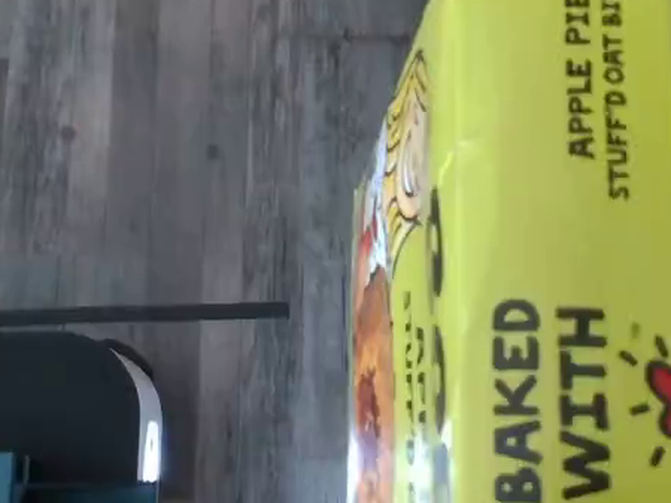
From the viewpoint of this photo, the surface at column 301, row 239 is 107.6cm away.
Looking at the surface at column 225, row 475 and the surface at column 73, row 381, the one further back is the surface at column 225, row 475.
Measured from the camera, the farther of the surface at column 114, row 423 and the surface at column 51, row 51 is the surface at column 51, row 51.
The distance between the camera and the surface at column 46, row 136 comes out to 110.8cm.
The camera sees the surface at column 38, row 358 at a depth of 69.7cm.
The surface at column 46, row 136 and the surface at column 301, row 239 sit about 33.9cm from each other.
